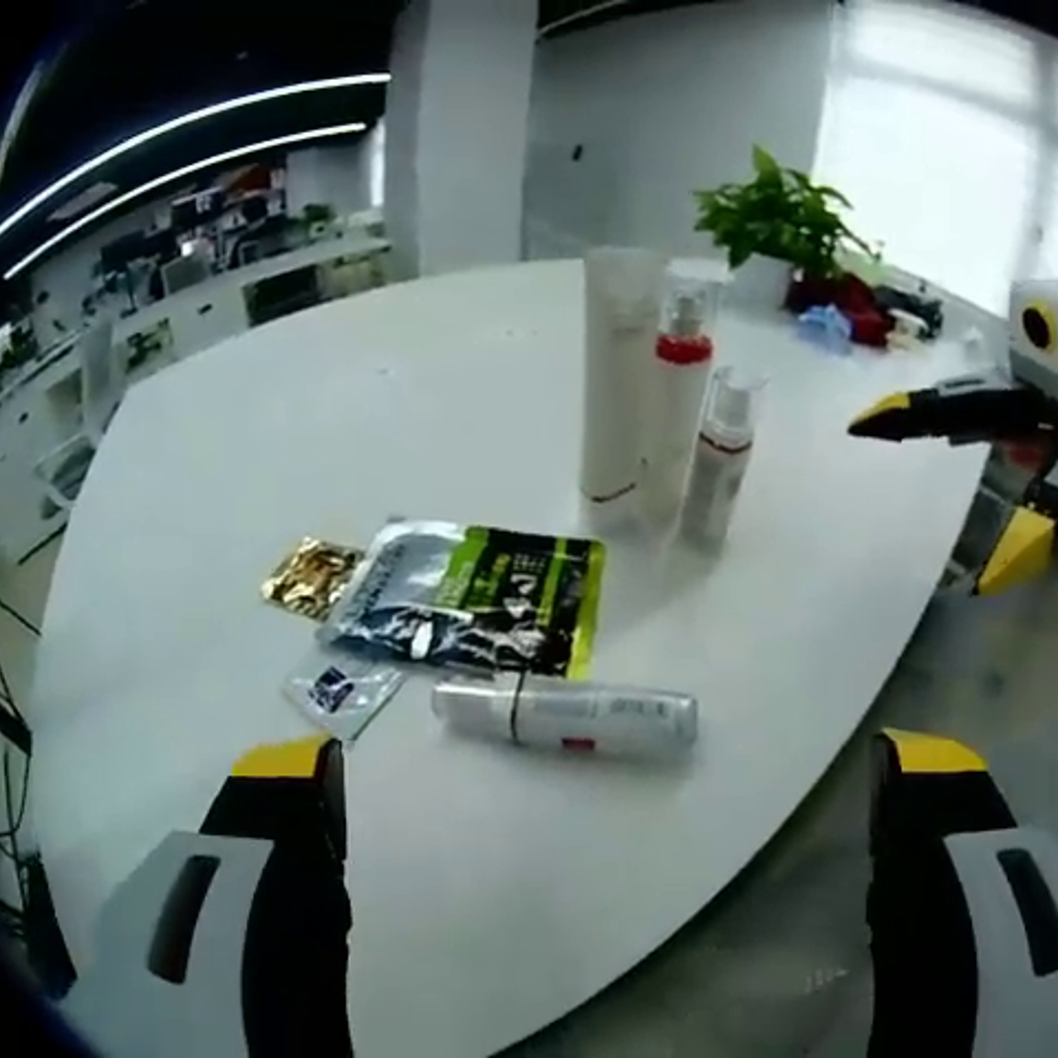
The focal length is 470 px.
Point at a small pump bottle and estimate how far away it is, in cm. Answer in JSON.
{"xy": [728, 428], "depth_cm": 25.8}
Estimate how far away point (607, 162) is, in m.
2.235
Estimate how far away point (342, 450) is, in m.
0.385
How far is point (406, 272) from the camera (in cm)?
228.0
